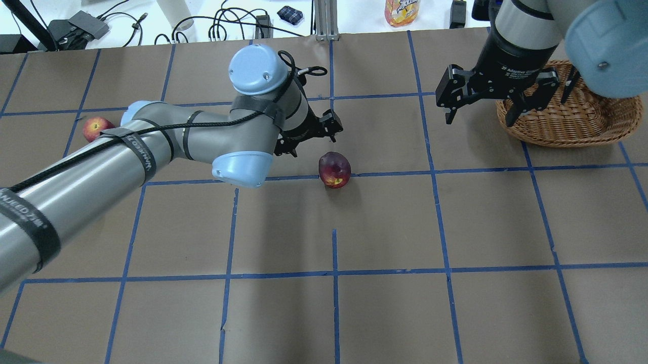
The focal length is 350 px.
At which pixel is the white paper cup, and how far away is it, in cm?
(175, 11), 116.9 cm
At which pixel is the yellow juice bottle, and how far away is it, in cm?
(398, 13), 113.9 cm
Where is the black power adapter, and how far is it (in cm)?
(457, 19), 113.7 cm
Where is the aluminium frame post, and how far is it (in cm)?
(326, 27), 102.5 cm
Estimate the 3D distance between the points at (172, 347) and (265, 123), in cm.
55.0
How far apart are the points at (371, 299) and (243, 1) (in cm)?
112.1
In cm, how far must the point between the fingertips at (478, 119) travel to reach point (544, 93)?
10.0
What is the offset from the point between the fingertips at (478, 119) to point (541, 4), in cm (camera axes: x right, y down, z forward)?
-3.2, -7.3, -21.5
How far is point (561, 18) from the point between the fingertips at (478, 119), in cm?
27.5
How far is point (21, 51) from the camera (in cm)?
114.9
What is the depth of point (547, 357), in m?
0.70
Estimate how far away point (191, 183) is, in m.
0.90
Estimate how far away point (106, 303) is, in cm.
78.5
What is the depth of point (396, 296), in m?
0.76
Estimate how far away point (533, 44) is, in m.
0.38
